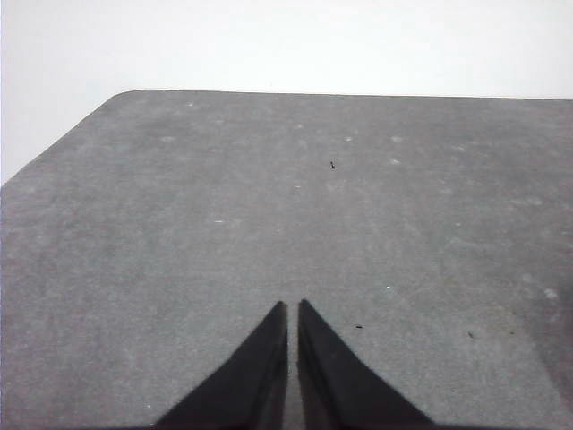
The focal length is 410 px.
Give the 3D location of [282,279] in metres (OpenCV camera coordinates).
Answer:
(-0.008, 0.049, 0.309)

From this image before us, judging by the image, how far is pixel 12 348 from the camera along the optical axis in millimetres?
250

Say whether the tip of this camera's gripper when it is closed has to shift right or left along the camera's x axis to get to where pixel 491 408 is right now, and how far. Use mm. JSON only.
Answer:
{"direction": "right", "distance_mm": 109}

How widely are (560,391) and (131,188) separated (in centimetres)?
39.1

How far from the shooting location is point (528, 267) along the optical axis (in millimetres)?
329

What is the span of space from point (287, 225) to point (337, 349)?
0.281 m

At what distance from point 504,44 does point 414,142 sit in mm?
292

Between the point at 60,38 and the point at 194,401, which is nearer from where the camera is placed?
the point at 194,401

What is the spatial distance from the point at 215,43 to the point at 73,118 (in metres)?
0.290

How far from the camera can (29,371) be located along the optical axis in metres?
0.237

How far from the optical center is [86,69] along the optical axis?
2.230ft

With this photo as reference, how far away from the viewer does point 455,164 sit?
48.5 cm

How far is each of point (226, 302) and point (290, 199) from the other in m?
0.151

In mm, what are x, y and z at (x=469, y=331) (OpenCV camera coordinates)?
(117, 77, 271)

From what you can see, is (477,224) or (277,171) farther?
(277,171)

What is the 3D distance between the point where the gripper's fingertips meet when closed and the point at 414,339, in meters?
0.169

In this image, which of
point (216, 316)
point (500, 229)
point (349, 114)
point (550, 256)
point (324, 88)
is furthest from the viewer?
point (324, 88)

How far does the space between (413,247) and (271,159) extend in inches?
8.36

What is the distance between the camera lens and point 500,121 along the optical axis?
61.2 cm

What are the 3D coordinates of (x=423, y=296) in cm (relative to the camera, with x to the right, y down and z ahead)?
(9.5, 6.0, 29.8)

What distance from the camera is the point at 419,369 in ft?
0.804

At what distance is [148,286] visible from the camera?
29.9 cm

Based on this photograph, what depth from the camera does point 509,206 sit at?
40.8 cm

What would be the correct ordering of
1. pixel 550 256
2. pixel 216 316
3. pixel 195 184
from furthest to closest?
pixel 195 184 > pixel 550 256 > pixel 216 316

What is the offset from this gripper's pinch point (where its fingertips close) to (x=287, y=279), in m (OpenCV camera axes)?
(-0.005, 0.019, 0.186)

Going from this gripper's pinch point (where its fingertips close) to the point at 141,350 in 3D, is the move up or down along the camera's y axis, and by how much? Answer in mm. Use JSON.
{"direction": "down", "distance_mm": 54}

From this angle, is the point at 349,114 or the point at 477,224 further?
the point at 349,114
